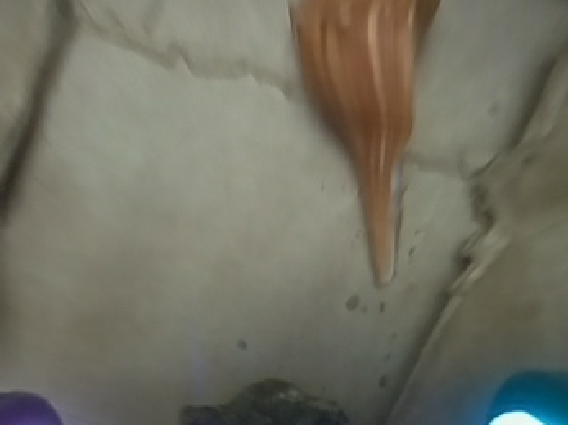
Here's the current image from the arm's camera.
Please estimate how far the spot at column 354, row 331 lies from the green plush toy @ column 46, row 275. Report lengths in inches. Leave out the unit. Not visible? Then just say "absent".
absent
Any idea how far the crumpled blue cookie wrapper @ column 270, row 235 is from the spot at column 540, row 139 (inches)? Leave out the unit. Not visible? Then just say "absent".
absent
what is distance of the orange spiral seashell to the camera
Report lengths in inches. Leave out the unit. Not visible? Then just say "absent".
3.7
